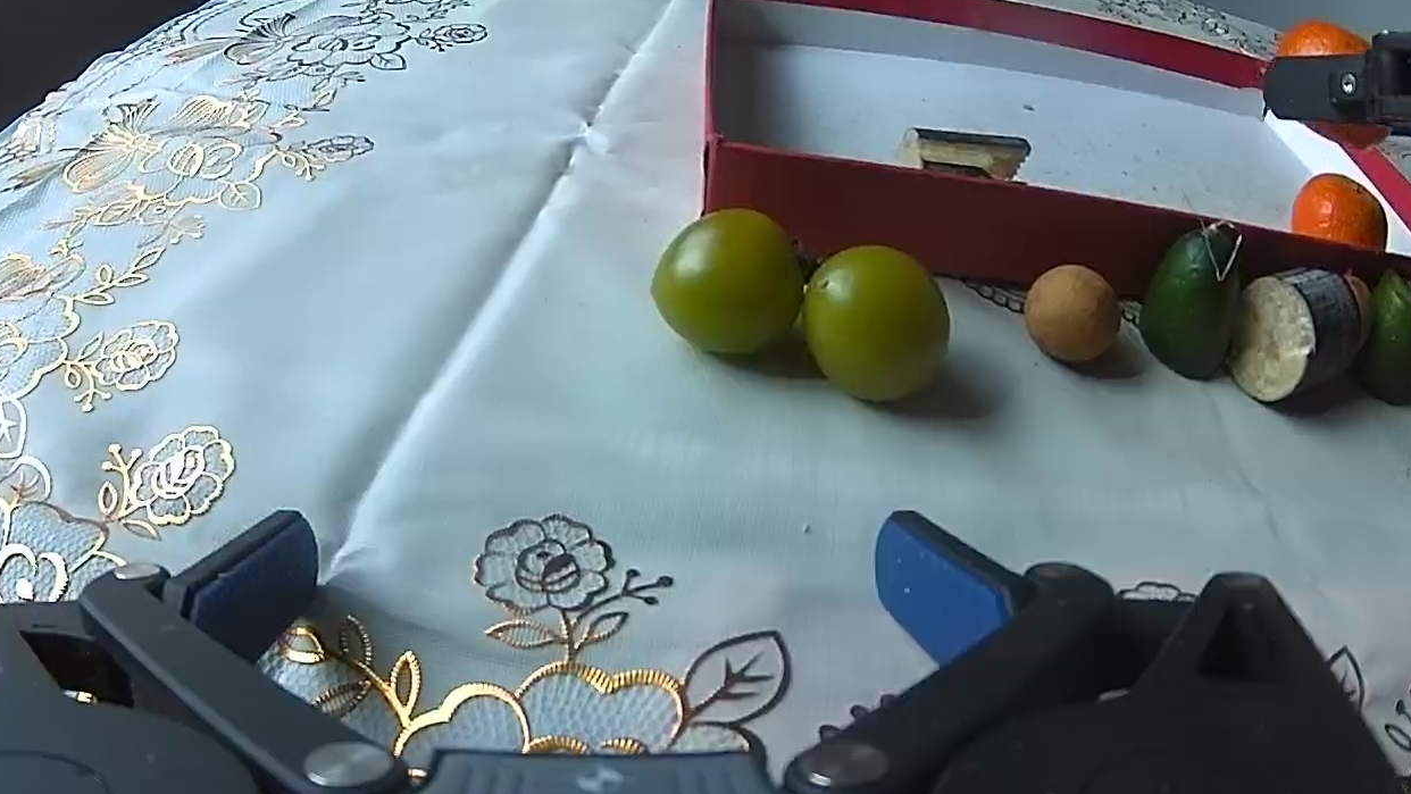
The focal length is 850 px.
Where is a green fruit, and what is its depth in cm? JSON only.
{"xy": [725, 282], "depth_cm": 18.6}
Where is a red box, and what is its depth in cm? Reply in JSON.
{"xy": [1129, 98], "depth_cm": 34.2}
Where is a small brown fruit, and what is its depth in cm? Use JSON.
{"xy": [1073, 308], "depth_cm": 18.8}
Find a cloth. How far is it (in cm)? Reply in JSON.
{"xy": [327, 247], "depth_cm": 23.8}
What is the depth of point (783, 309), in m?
0.187
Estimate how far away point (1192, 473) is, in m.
0.164
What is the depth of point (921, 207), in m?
0.210
